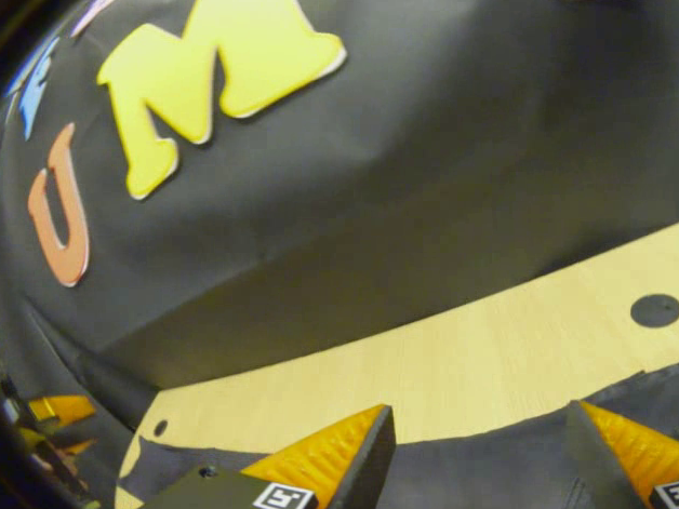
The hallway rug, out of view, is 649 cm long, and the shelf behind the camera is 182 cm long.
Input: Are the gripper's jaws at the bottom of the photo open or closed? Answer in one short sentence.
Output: The gripper's jaws are open.
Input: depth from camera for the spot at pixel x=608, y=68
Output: Somewhere near 23.4 cm.
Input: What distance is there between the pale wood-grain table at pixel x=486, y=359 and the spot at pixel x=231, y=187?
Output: About 33.8 cm, straight-line.
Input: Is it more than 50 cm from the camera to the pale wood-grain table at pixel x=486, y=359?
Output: Nope.
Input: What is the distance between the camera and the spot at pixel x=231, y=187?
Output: Depth: 37.6 cm.
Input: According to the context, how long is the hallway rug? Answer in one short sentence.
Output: The hallway rug is 649 cm long.
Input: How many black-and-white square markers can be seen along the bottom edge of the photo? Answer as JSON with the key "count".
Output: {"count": 2}
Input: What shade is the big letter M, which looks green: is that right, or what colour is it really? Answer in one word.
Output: Yellow
